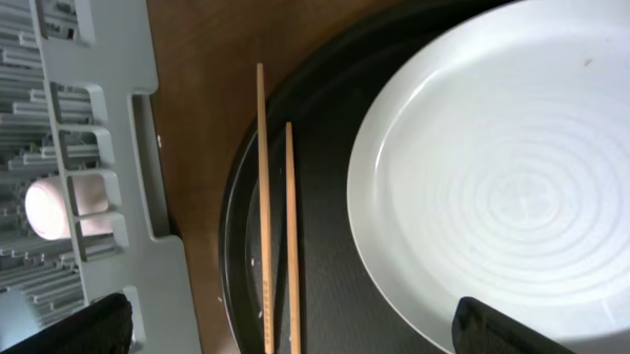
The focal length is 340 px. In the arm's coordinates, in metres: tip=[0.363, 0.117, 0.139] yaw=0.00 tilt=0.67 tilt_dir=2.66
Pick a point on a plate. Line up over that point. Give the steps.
Plate: at (488, 179)
Going straight down, the gripper lands at: (425, 220)
Offset right in the image ≈ 0.033 m
Offset up in the image ≈ 0.028 m
Image right, in the arm's axes = (cos(yaw), sin(yaw)) = (cos(0.00), sin(0.00)) = (1.000, 0.000)
Image up, in the arm's axes = (-sin(yaw), cos(yaw)) = (0.000, 1.000)
Move = offset right · image right + offset up · image up = 0.033 · (1.000, 0.000) + 0.028 · (0.000, 1.000) = (0.033, 0.028) m
Goal = tip + move = (0.363, 0.117) + (0.033, 0.028) = (0.396, 0.145) m
Distance to move = √(0.033² + 0.028²) = 0.043 m
Lined up already (within 0.02 m)? 0.043 ≥ 0.02, so no
